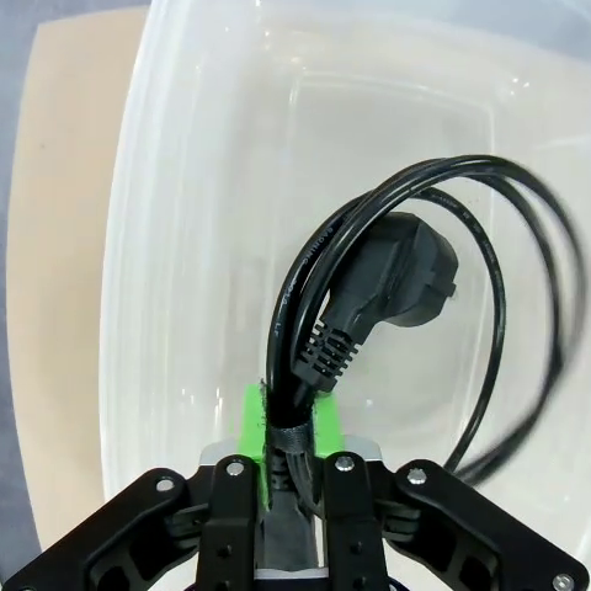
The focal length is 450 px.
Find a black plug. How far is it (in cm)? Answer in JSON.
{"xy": [395, 277], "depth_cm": 13.0}
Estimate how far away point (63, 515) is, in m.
0.25
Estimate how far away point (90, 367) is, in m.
0.24
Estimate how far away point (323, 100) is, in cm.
22.5
